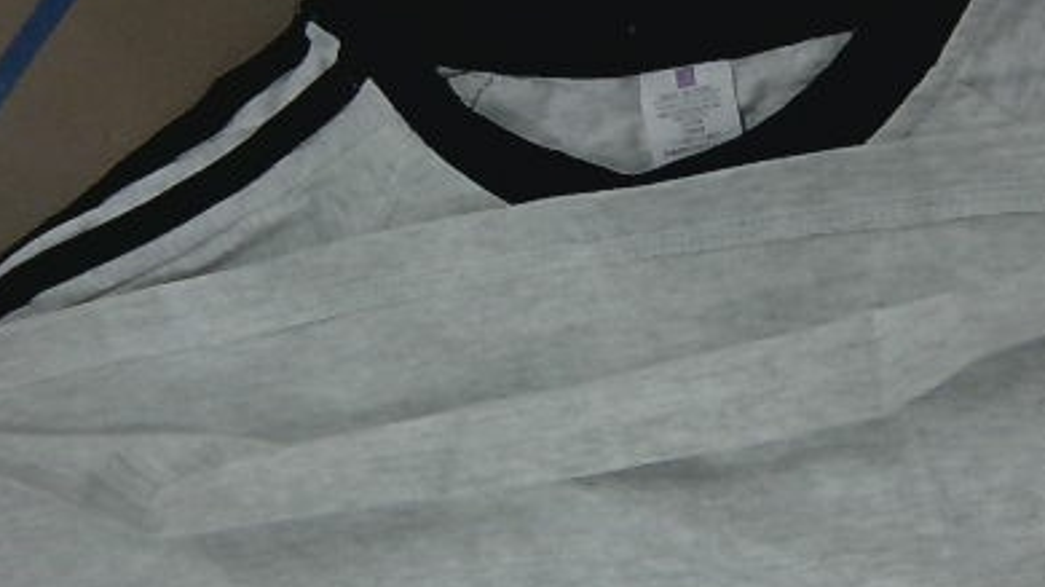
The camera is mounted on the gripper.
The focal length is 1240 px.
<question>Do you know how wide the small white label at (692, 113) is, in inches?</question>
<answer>about 1.0 inches</answer>
